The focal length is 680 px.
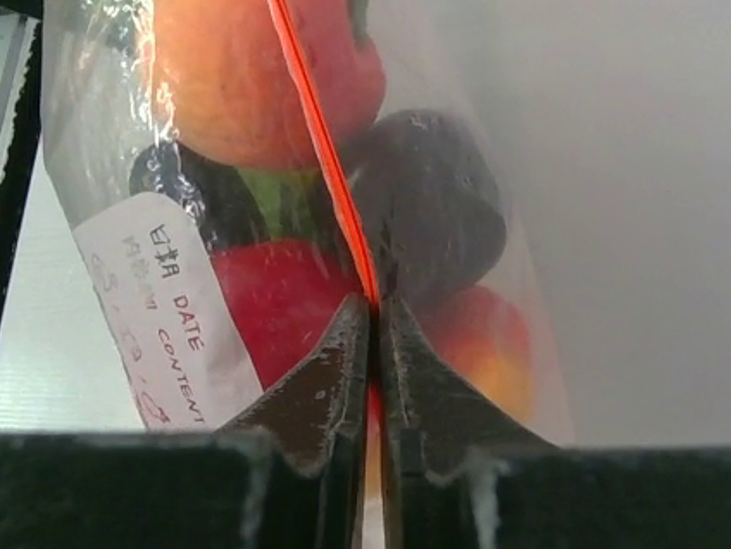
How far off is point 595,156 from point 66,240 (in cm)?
32.4

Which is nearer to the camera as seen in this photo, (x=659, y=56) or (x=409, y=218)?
(x=409, y=218)

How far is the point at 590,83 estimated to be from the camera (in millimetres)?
373

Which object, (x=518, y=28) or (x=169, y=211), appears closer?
(x=169, y=211)

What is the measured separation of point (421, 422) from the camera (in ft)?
0.27

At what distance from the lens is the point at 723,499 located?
0.108 ft

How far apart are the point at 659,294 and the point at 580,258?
4.2cm

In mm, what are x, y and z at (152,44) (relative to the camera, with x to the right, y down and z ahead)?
(-55, -59, 170)

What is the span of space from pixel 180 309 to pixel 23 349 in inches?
11.57

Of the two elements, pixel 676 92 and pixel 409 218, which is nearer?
pixel 409 218

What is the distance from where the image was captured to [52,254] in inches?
16.74

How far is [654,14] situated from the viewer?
37.6cm

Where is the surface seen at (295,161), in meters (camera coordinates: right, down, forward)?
(-0.018, -0.029, 0.169)

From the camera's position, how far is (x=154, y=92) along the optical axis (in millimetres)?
170

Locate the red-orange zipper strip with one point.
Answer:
(283,28)

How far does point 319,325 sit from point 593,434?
20.9cm

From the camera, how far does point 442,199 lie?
0.20m

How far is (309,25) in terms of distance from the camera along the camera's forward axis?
0.18m
